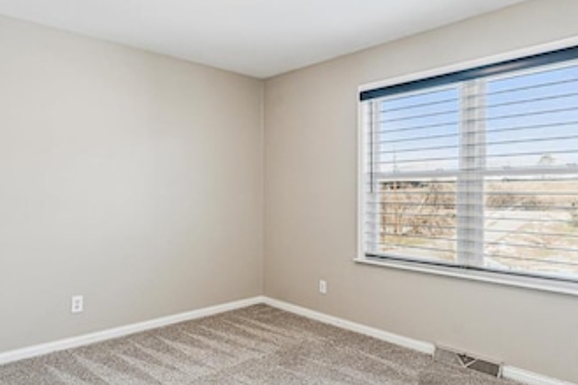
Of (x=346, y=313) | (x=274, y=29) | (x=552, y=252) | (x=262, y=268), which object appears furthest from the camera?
(x=262, y=268)

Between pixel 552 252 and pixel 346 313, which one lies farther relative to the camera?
pixel 346 313

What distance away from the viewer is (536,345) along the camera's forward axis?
2.80m

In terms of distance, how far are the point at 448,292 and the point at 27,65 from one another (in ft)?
11.3

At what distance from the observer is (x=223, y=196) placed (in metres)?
4.47

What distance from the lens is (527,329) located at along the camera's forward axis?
284cm

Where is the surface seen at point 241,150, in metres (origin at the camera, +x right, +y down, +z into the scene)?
(-0.49, -0.42, 4.61)

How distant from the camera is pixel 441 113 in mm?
3408

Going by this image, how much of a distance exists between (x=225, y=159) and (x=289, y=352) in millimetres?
2003

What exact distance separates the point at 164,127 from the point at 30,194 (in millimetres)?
1229

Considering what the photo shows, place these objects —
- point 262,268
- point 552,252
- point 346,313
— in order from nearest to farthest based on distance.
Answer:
point 552,252 → point 346,313 → point 262,268

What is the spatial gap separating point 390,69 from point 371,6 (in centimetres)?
77

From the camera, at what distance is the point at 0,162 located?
3090 mm

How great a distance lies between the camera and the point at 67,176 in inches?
134

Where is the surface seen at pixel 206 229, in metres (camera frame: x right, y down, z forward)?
(-0.80, 0.37, 4.33)

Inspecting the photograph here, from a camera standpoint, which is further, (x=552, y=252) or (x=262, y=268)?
(x=262, y=268)

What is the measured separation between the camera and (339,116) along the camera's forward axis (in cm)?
403

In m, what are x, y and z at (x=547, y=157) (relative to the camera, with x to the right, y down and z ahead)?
(1.62, -0.21, 2.84)

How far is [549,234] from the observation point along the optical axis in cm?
283

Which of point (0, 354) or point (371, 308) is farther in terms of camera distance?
point (371, 308)

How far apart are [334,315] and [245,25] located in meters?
2.55

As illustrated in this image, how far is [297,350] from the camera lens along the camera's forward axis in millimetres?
3385

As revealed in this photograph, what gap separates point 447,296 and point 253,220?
2.15m
